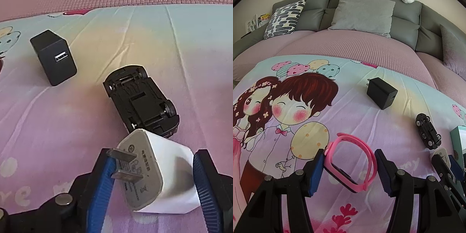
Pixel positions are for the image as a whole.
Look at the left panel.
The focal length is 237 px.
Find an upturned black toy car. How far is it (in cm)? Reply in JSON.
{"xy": [142, 104], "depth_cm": 16.0}
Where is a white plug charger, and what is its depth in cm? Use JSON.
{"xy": [158, 177], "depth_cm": 10.1}
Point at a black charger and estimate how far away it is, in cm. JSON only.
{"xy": [54, 62], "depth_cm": 21.1}
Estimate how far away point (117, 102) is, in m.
0.169
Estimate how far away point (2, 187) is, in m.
0.149
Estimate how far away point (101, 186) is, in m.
0.088
